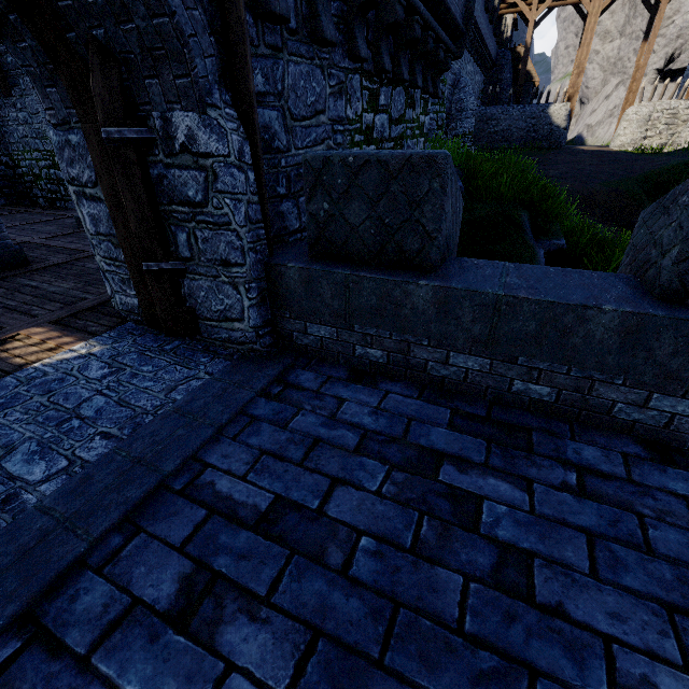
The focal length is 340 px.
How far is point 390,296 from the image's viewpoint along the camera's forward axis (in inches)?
124

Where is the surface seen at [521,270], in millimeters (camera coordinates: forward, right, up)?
(3201, 1646, 685)

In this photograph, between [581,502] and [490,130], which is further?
[490,130]

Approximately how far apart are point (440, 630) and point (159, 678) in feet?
4.30

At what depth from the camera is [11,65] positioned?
40.1 ft

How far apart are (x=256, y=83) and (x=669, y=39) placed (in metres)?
64.9

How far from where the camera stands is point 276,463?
8.55 feet

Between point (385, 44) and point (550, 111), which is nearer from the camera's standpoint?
point (385, 44)

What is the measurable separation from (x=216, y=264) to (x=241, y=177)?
2.84 feet

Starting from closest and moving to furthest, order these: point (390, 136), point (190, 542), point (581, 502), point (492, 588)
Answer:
1. point (492, 588)
2. point (190, 542)
3. point (581, 502)
4. point (390, 136)

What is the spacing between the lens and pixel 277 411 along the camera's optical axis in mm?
3109

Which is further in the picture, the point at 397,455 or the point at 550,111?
the point at 550,111

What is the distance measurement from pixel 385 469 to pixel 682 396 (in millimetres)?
2239

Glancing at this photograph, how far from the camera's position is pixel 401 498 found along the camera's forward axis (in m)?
2.34

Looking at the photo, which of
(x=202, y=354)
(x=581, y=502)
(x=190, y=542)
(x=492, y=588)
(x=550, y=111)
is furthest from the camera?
(x=550, y=111)

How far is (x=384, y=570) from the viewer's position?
1.94 meters

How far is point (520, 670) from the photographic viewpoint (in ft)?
5.13

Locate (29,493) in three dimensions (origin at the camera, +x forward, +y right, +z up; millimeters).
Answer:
(2365, -2162, -1024)

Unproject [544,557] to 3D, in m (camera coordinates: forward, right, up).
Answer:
(2.01, 1.16, -1.24)

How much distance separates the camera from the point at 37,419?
3.02m

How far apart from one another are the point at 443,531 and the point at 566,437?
1.41 meters

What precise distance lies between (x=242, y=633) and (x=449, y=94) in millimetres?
27380

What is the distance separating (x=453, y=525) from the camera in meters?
2.17
